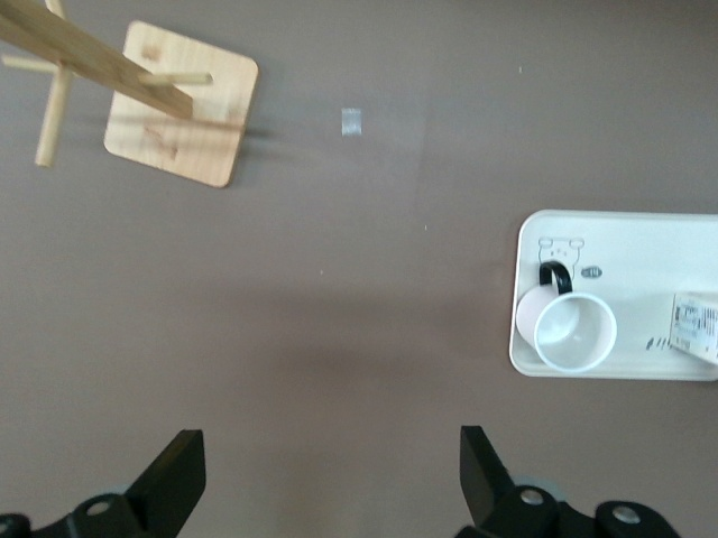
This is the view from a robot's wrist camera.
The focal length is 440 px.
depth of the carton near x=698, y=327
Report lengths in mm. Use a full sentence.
The carton near x=698, y=327 is at a depth of 531 millimeters.
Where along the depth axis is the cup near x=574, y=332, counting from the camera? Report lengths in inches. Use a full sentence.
The range from the camera to the cup near x=574, y=332 is 22.8 inches.
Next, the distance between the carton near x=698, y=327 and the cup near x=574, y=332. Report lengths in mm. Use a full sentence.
The vector from the carton near x=698, y=327 to the cup near x=574, y=332 has a length of 139 millimeters.
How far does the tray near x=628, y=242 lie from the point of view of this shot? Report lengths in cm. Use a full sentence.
From the viewpoint of this photo, the tray near x=628, y=242 is 55.8 centimeters away.
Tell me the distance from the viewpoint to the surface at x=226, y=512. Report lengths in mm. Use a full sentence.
In this image, the depth of the surface at x=226, y=512 is roughly 620 millimeters.
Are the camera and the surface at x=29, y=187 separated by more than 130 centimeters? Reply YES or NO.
NO
